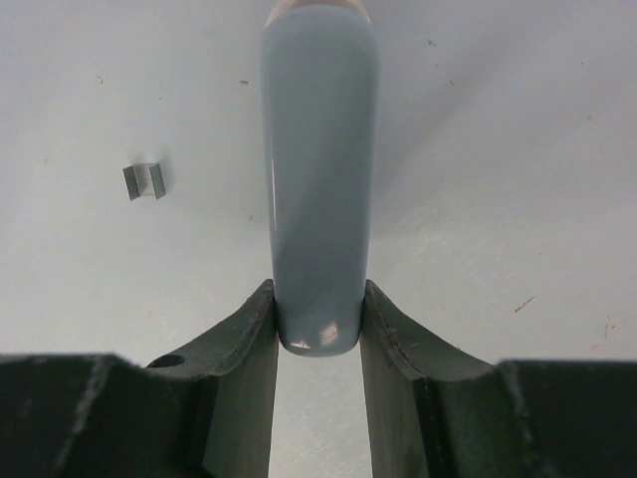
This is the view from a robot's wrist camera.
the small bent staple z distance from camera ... 7 in.
